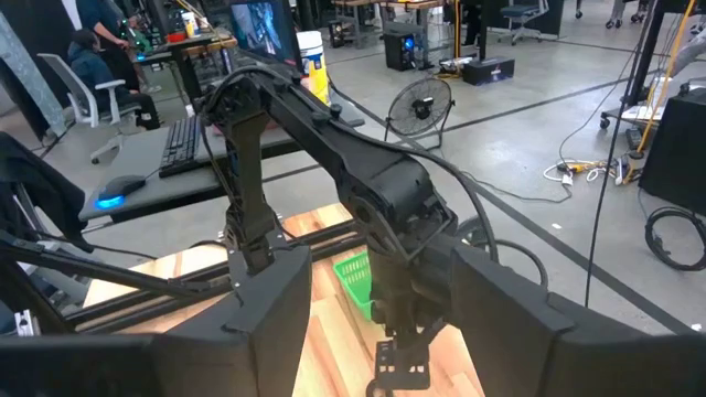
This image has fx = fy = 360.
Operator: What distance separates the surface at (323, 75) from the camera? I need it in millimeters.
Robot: ~1029 millimeters.
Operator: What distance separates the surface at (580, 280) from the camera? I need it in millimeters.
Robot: ~1659 millimeters.
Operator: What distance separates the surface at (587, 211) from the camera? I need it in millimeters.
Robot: ~2067 millimeters.
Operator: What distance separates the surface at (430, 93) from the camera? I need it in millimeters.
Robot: ~2854 millimeters.
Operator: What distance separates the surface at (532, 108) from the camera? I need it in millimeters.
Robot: ~3406 millimeters.
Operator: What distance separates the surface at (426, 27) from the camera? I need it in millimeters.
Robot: ~4871 millimeters.
